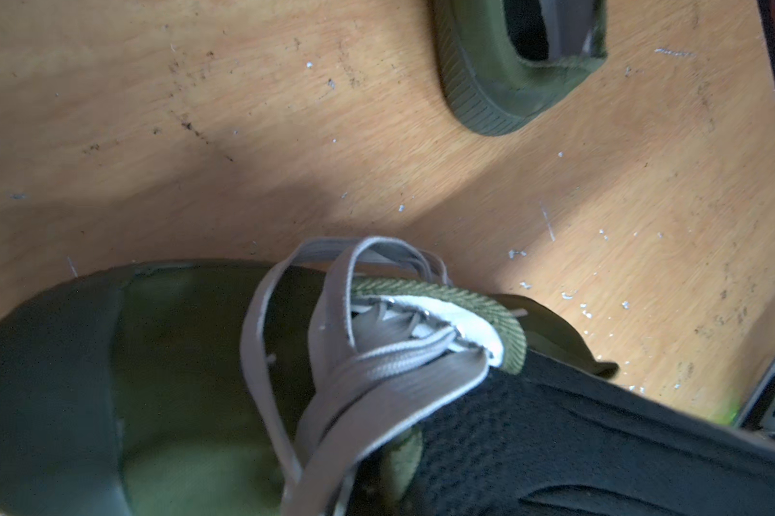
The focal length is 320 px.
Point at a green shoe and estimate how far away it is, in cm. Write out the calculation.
Location: (518, 81)
Endpoints: (438, 52), (605, 52)
Apparent span = 605 - 438 = 167 px
Actual span ≈ 8.9 cm
Depth = focal length * actual span / apparent span = 320 * 8.9 / 167 = 17.1 cm
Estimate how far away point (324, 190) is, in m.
0.184
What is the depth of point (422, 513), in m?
0.064
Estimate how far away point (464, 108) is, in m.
0.195
